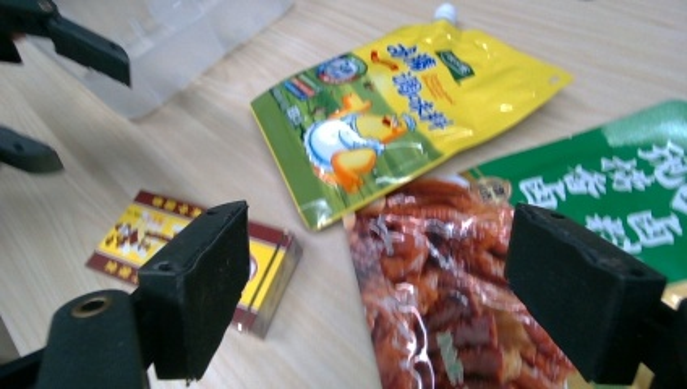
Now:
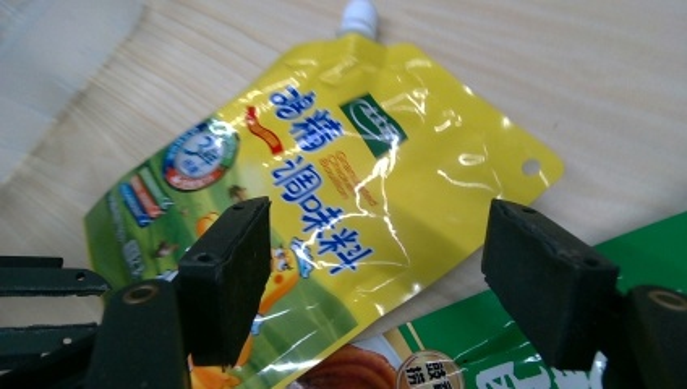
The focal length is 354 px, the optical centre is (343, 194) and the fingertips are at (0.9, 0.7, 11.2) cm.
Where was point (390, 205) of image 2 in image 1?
[464, 103]
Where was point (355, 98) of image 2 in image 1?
[443, 51]
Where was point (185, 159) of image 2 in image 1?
[332, 70]
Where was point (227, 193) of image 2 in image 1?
[363, 86]
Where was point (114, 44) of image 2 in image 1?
[269, 22]
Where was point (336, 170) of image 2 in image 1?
[431, 83]
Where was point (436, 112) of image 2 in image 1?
[494, 62]
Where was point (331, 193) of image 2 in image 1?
[427, 94]
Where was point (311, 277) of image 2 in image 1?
[416, 131]
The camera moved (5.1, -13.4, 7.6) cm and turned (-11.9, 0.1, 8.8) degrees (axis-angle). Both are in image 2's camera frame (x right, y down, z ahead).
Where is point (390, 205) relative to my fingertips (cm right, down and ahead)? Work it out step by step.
Match in image 1: (464, 103)
Lens distortion: small
Corrected for the turn = (464, 103) rotated by (11.9, -0.1, -8.8) degrees = (451, 0)
Parallax in y = 0 − 205 = -205 px
Pixels from centre = 0 − 194 = -194 px
Depth = (focal length × move down − pixels from centre × move ahead) / parallax = (354 × (-13.4) − (-194) × 7.6) / (-205) = (-4743.6 − (-1474.4)) / (-205) = -3269.2 / (-205) = 15.9 cm
Right of the camera = (x − centre x) × depth / focal length = (390 − 343) × 15.9 / 354 = 2.1 cm
Down from the camera = (y − centre y) × depth / focal length = (205 − 194) × 15.9 / 354 = 0.5 cm
Offset = (right, down, depth) − fingertips = (2.1, 0.5, 15.9) − (0.9, 0.7, 11.2) = (1.2, -0.2, 4.7) cm
Between the fingers? no
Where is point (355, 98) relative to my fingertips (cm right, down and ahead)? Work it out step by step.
Match in image 1: (443, 51)
Lens distortion: small
Corrected for the turn = (443, 51) rotated by (11.9, -0.1, -8.8) degrees = (423, -60)
Parallax in y = -60 − 98 = -158 px
Pixels from centre = -60 − 194 = -254 px
Depth = (focal length × move down − pixels from centre × move ahead) / parallax = (354 × (-13.4) − (-254) × 7.6) / (-158) = (-4743.6 − (-1930.4)) / (-158) = -2813.2 / (-158) = 17.8 cm
Right of the camera = (x − centre x) × depth / focal length = (355 − 343) × 17.8 / 354 = 0.6 cm
Down from the camera = (y − centre y) × depth / focal length = (98 − 194) × 17.8 / 354 = -4.8 cm
Offset = (right, down, depth) − fingertips = (0.6, -4.8, 17.8) − (0.9, 0.7, 11.2) = (-0.3, -5.5, 6.6) cm
Between the fingers? no
